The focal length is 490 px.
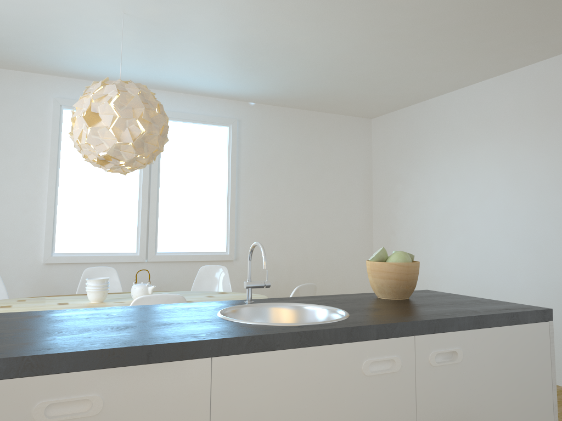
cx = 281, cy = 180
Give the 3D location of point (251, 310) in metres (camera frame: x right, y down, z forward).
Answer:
(-0.10, 0.44, 1.64)

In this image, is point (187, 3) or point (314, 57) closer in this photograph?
point (187, 3)

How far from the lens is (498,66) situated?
4340 mm

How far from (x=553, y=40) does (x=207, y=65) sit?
2.84 metres

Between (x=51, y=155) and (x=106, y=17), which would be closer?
(x=106, y=17)

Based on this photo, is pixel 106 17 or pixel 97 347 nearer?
pixel 97 347

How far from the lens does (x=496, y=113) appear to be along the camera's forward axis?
181 inches

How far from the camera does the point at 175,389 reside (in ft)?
3.53

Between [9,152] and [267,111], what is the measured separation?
2707mm

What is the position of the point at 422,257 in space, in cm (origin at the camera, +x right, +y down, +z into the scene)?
(157, 87, 539)

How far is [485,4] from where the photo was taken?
3.18 metres

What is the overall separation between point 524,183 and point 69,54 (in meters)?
4.11

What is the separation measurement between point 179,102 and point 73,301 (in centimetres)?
261

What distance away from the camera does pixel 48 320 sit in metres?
1.34

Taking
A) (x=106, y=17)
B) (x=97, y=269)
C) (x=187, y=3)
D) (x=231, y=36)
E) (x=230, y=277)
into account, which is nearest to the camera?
(x=187, y=3)

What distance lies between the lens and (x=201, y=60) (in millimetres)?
4271

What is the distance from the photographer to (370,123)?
20.9ft

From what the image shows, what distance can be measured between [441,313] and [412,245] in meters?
4.16

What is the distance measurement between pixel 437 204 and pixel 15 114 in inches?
170

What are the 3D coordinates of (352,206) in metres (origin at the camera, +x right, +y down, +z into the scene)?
(0.90, 0.34, 6.11)

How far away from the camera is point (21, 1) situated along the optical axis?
10.5 feet

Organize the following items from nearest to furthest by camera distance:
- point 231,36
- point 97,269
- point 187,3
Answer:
point 187,3
point 231,36
point 97,269

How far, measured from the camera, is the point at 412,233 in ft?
18.2
